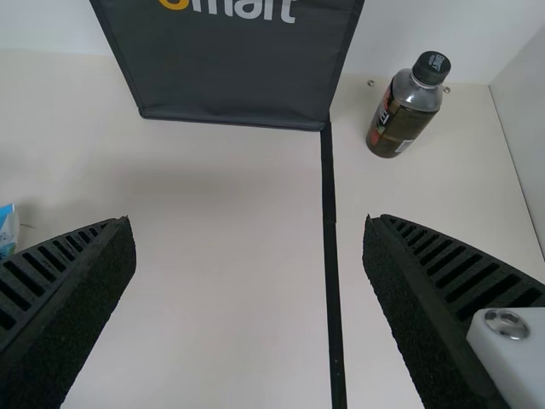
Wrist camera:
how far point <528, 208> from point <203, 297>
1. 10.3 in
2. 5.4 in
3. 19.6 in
3
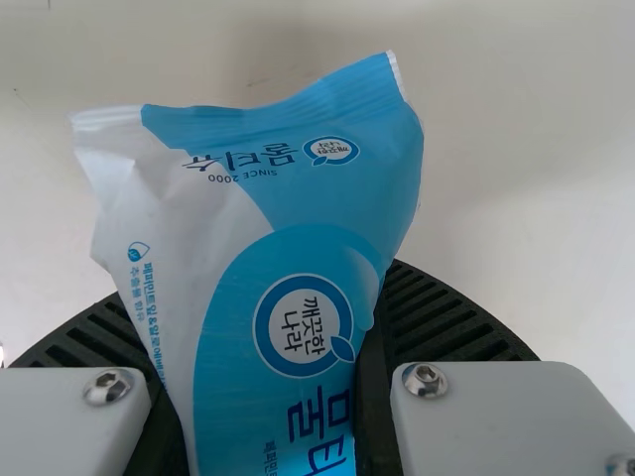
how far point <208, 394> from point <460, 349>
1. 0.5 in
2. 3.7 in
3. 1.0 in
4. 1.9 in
4
